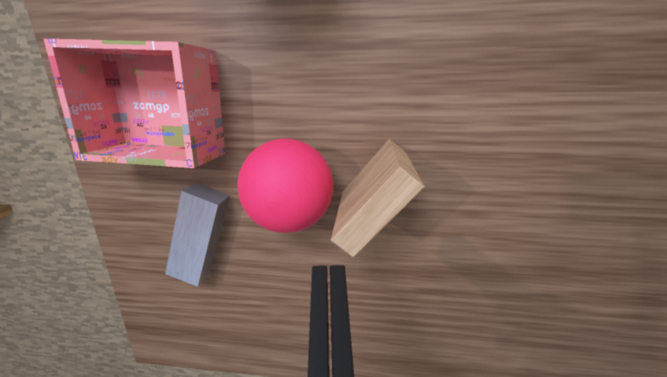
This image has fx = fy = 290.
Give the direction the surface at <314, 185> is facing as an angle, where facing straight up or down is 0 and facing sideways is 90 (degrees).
50°
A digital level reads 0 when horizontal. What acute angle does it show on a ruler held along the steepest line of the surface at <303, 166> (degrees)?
52°
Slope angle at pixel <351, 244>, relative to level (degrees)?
0°
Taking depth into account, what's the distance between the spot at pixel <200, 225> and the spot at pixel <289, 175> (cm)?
11.3 cm
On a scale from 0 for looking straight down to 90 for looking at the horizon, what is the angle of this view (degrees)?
20°
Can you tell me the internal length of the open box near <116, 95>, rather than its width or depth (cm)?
8.0 cm
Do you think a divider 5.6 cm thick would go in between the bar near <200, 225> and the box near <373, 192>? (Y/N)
Y
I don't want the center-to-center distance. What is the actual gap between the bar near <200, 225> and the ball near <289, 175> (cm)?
3.2 cm
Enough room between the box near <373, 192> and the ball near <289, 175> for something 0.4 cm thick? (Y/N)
Y
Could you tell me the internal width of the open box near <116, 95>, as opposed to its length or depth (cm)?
6.8 cm
